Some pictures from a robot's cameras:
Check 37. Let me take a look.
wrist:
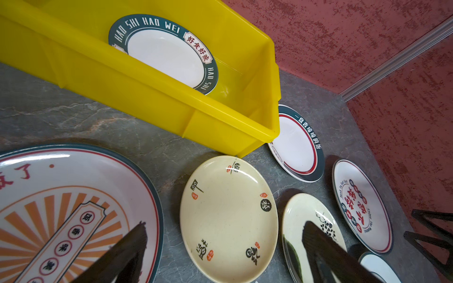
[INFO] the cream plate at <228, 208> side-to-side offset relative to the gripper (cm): 0.7 to the right
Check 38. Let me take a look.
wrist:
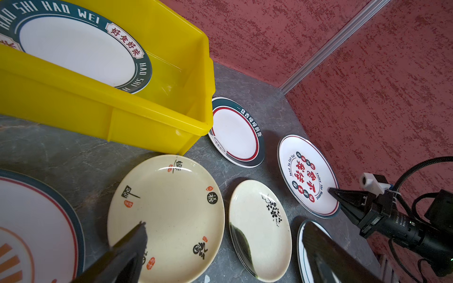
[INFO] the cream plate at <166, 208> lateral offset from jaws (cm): 7.8 to the left
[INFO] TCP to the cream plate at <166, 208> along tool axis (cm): 9.6
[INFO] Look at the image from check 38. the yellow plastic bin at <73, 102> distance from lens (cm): 16.2
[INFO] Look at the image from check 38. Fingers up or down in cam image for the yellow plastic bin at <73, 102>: up
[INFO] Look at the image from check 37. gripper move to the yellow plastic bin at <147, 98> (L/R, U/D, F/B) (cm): 9.0 to the left, then 4.5 up, then 12.9 forward
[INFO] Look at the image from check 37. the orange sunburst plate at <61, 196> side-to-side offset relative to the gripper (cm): 15.8 to the left
